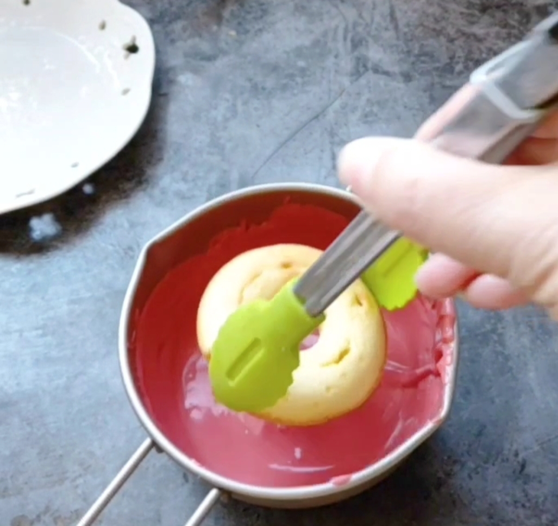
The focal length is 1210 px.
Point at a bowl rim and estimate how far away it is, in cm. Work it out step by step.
Location: (207, 472)
Endpoints: (146, 244), (364, 483)
Size in the image = √((364 − 146)² + (483 − 244)²) = 323 px
Actual size ≈ 11.4 cm
Distance from the camera = focal length × actual size ÷ size in the image = 1210 × 11.4 ÷ 323 = 42.7 cm
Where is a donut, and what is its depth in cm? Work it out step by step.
Location: (333, 348)
Endpoints: (228, 262), (369, 396)
Size in the image = √((369 − 228)² + (396 − 262)²) = 195 px
Actual size ≈ 7.8 cm
Distance from the camera = focal length × actual size ÷ size in the image = 1210 × 7.8 ÷ 195 = 48.4 cm
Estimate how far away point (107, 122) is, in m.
0.57
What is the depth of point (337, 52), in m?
0.60
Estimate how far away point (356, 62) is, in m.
0.60
